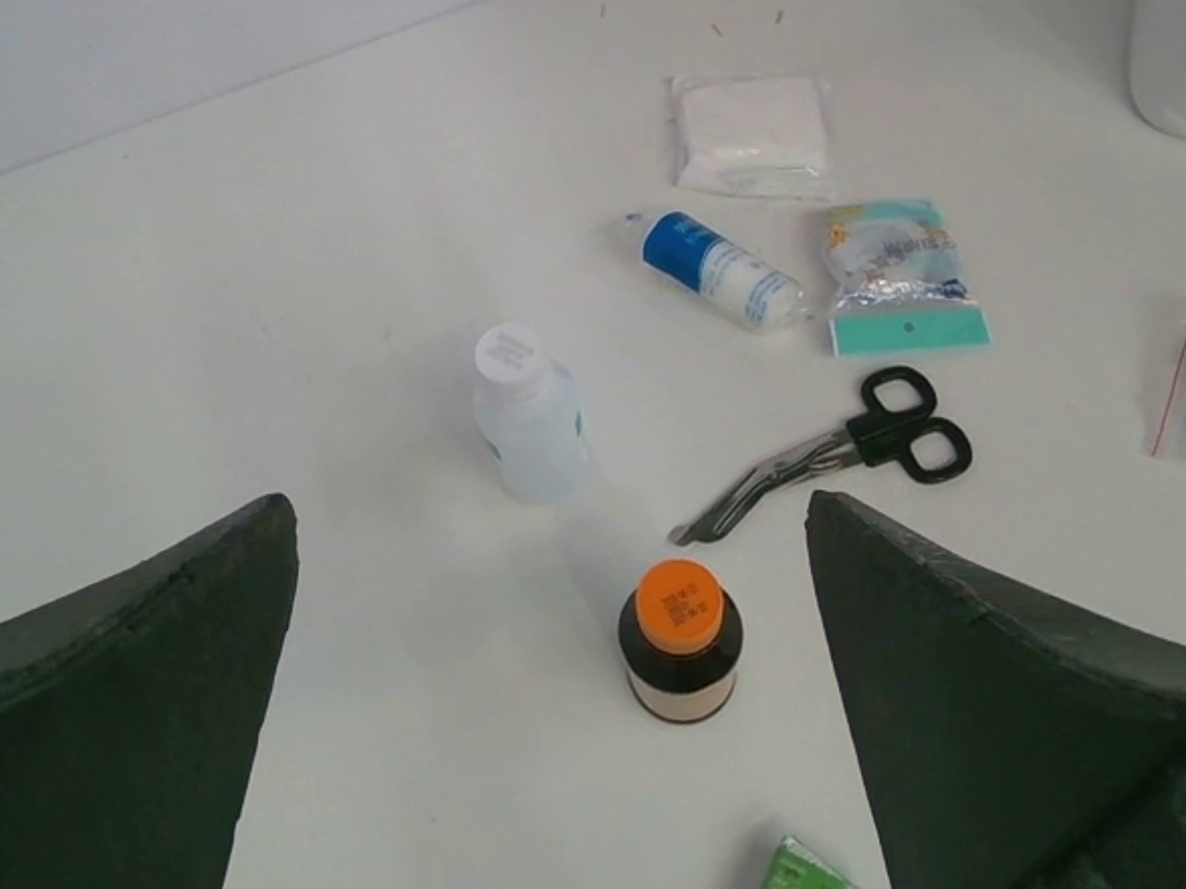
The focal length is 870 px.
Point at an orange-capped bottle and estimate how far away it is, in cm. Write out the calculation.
Position in the image: (678, 627)
Opposite edges: (620, 641), (741, 641)
Span in the image = 741 - 620 = 121 px
Actual span ≈ 4.2 cm
Depth = focal length × actual span / span in the image = 870 × 4.2 / 121 = 30.2 cm
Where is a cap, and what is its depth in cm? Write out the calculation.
Position in the image: (511, 359)
Opposite edges: (494, 329), (529, 398)
Span in the image = √((529 - 494)² + (398 - 329)²) = 77 px
Actual span ≈ 3.1 cm
Depth = focal length × actual span / span in the image = 870 × 3.1 / 77 = 35.0 cm
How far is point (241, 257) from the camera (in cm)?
51.8
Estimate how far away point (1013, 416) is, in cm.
40.6
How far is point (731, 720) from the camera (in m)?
0.354
